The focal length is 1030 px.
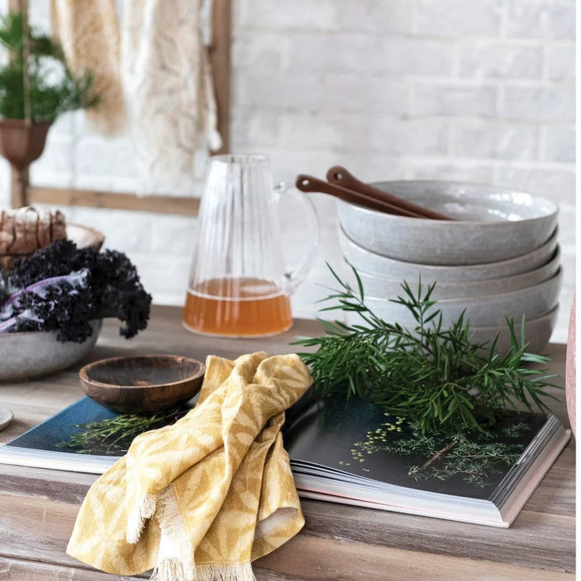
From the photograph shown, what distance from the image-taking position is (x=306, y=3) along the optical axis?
2.25 meters

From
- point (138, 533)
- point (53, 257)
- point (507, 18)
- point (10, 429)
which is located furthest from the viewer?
point (507, 18)

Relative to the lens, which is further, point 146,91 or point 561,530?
point 146,91

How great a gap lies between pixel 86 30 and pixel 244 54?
355 millimetres

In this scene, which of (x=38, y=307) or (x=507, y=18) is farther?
(x=507, y=18)

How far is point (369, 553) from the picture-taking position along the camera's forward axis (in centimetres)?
75

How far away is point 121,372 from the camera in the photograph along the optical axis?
93 cm

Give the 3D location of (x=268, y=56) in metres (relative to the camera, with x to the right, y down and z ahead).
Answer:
(-0.05, -0.53, 2.30)

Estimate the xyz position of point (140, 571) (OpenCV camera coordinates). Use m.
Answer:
(-0.11, 0.20, 0.74)

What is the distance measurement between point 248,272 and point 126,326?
0.17m

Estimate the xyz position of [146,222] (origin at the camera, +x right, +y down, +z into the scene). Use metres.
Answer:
(-0.34, -0.16, 2.44)

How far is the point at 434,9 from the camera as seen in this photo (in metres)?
2.21

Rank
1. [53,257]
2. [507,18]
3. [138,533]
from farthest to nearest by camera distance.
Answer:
[507,18] > [53,257] > [138,533]

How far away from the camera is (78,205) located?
2.44m

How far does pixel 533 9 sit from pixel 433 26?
0.21 metres

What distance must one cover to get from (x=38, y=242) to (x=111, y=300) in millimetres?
204

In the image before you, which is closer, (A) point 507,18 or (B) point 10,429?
(B) point 10,429

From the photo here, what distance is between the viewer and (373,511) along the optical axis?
76 cm

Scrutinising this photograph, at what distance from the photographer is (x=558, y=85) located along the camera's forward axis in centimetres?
219

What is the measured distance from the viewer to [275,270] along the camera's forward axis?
3.90 feet

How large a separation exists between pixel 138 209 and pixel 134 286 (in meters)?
1.38

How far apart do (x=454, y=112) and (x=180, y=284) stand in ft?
2.47

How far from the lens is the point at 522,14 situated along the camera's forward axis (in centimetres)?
217
